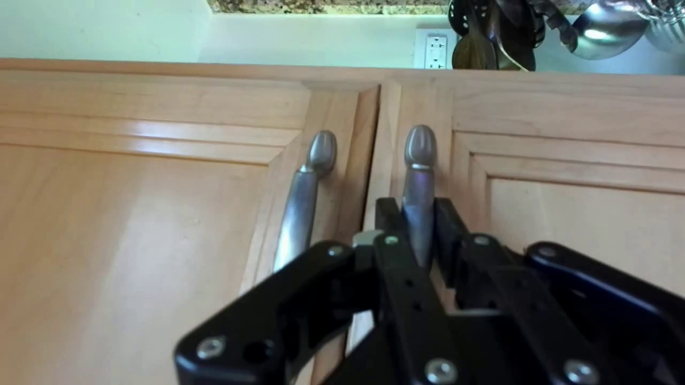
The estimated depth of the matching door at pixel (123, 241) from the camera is 22.3 centimeters.
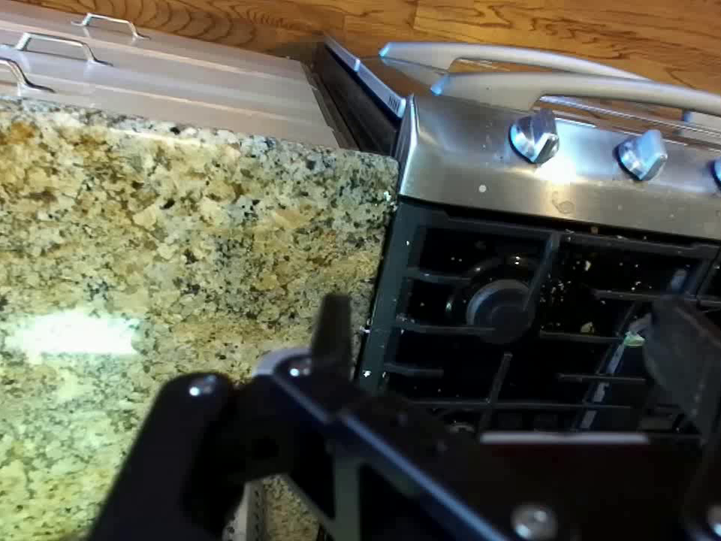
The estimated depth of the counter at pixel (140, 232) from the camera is 50.8 centimeters.
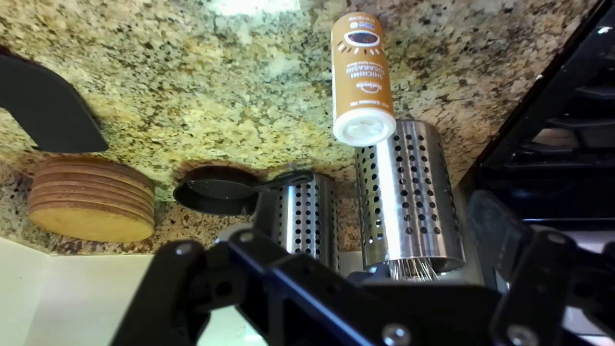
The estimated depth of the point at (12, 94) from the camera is 40.0 centimeters.
